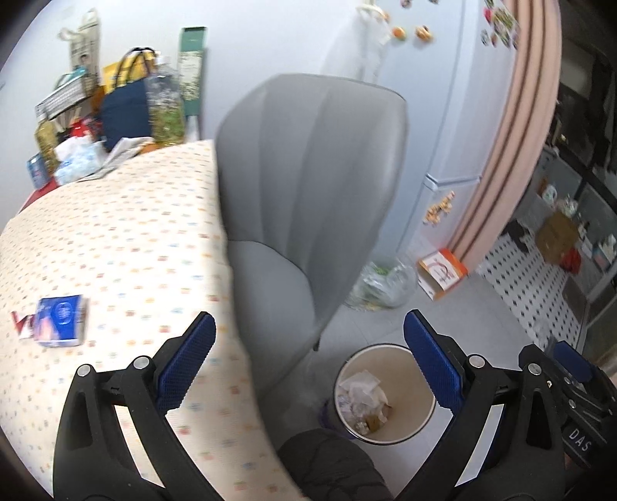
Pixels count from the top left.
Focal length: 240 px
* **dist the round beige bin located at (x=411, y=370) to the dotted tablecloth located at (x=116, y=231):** 0.67 meters
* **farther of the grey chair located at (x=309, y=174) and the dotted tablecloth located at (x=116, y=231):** The grey chair
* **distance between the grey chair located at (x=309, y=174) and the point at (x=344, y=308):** 0.71 meters
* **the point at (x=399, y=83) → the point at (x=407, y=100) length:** 0.09 meters
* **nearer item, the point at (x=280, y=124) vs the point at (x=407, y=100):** The point at (x=280, y=124)
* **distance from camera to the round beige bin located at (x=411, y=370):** 0.50 meters
